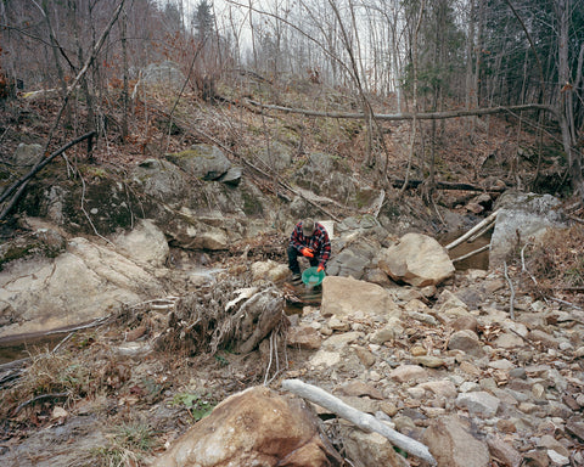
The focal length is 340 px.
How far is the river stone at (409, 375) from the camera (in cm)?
292.2
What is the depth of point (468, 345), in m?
3.281
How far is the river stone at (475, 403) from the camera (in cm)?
247.1
